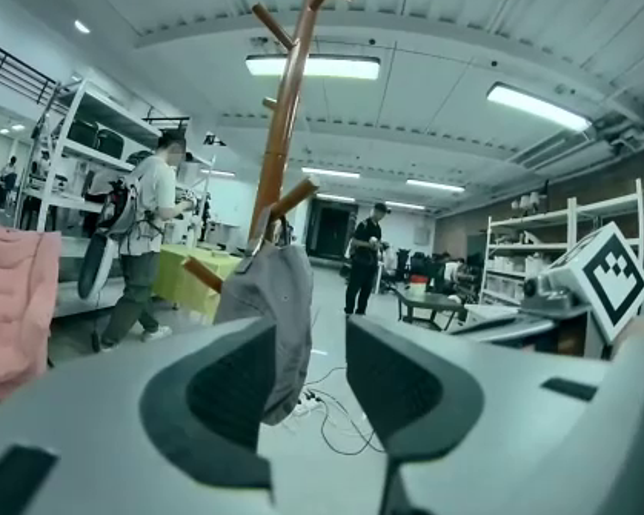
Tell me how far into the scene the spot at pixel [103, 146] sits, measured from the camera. Maybe 1.2 m.
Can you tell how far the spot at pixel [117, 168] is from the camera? It's about 1.5 m away.
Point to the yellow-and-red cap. I can't answer that: there isn't a yellow-and-red cap in the photo.
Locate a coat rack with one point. [286, 106]
